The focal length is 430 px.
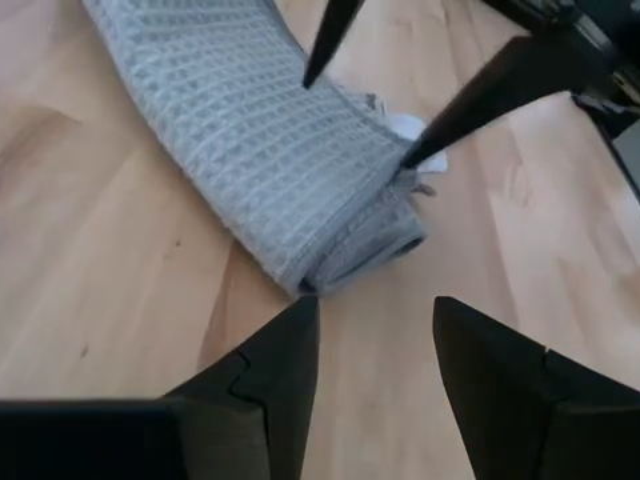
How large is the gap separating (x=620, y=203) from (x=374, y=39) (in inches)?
9.84

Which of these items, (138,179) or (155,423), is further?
(138,179)

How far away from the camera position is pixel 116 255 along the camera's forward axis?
139mm

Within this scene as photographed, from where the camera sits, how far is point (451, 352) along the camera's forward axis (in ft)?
0.297

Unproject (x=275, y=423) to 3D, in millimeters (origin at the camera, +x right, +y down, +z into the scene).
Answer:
(-7, 28, 65)

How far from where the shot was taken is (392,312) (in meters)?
0.173

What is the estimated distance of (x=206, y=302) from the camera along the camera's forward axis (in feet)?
0.465

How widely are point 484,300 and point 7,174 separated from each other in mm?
194

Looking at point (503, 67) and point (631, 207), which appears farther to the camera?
point (631, 207)

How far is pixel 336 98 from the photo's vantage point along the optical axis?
22.4cm

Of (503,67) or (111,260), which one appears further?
(503,67)

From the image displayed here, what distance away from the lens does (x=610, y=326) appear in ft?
0.776

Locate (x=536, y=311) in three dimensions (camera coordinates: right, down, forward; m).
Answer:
(0.110, 0.036, 0.214)

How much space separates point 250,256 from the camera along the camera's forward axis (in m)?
0.160

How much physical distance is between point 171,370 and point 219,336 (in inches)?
0.70

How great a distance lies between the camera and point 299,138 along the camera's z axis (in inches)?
7.23

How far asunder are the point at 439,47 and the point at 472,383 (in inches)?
14.68
